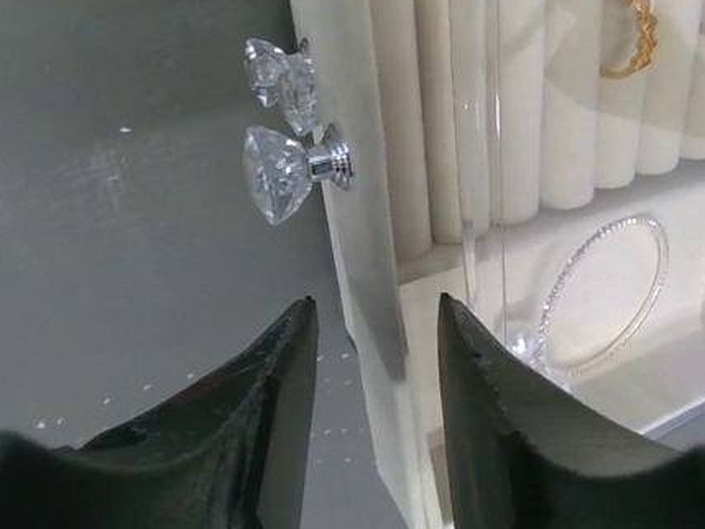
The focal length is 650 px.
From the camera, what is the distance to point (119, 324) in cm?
22.6

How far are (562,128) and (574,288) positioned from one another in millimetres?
60

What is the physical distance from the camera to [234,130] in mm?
207

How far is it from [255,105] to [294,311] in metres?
0.09

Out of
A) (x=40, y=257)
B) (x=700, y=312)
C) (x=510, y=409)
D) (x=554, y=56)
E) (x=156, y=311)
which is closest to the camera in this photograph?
(x=510, y=409)

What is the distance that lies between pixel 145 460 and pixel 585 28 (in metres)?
0.17

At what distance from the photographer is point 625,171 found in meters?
0.21

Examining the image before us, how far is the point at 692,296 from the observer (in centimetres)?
25.5

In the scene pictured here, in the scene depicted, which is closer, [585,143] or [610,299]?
[585,143]

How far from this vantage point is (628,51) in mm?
193

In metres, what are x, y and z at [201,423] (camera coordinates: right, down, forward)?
(-0.018, 0.019, 0.081)

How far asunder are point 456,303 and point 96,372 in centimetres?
14.8

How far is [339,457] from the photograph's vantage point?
0.30 metres

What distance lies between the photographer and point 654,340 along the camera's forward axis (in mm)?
255

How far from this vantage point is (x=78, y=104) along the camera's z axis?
186mm

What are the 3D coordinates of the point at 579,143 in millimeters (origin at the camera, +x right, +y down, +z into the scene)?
(72, -38, 198)

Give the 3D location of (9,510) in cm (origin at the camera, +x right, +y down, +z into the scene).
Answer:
(-1.8, 1.3, 3.5)

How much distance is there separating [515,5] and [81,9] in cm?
11.8

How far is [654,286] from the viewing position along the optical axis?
0.795 ft

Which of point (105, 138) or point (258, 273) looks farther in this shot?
point (258, 273)

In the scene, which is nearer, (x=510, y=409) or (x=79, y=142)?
(x=510, y=409)

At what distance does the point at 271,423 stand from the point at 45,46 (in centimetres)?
13.8

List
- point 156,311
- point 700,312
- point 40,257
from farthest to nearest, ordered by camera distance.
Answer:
point 700,312
point 156,311
point 40,257
